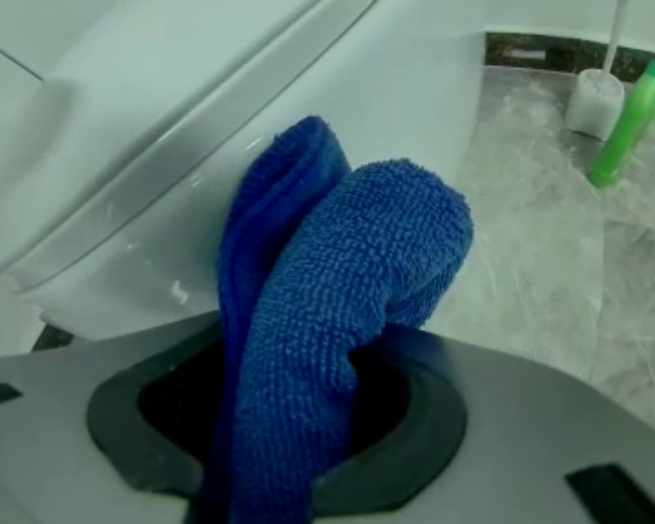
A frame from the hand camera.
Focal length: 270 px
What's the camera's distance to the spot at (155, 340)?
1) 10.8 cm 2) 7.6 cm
2) 7.6 cm
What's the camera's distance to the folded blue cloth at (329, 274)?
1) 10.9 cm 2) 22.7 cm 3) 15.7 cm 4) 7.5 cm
4) 7.5 cm
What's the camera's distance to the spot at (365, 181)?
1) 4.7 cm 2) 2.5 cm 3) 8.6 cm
3) 8.6 cm
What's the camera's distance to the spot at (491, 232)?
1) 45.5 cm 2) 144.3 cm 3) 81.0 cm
1) 45.5 cm
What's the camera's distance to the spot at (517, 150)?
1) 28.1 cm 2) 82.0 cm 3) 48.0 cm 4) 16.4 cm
3) 48.0 cm
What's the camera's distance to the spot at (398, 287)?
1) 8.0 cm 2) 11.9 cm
1) 8.0 cm
